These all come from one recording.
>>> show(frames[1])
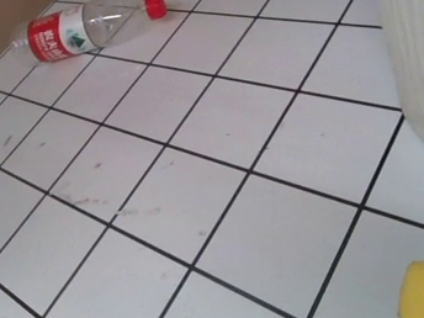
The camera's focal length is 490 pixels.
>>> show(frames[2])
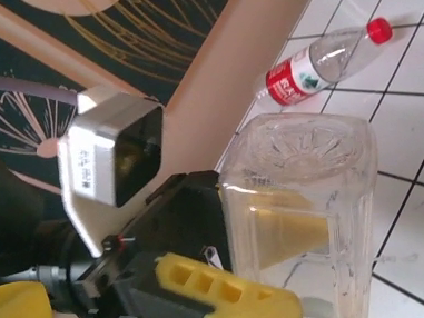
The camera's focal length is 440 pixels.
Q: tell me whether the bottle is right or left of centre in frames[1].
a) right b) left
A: b)
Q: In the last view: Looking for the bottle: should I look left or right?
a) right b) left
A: a)
